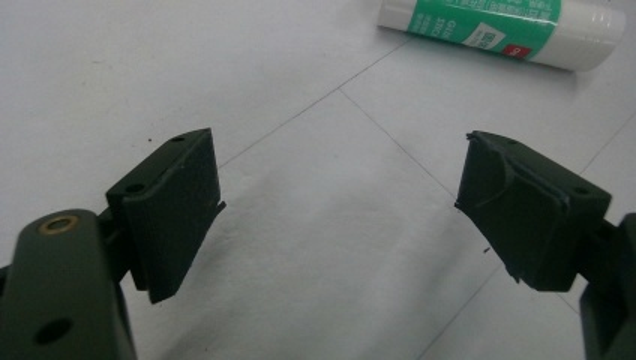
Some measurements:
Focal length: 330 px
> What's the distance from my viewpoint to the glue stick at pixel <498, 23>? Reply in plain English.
The photo places the glue stick at pixel <498, 23> at a depth of 13.3 cm.
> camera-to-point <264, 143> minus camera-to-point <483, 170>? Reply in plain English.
Behind point <483, 170>, at a greater camera distance, sits point <264, 143>, by 3.5 cm.
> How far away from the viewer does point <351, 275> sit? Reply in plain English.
Relative to the camera, point <351, 275> sits at a depth of 10.9 cm.
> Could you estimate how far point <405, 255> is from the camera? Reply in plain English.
From the look of it, point <405, 255> is 11.2 cm from the camera.
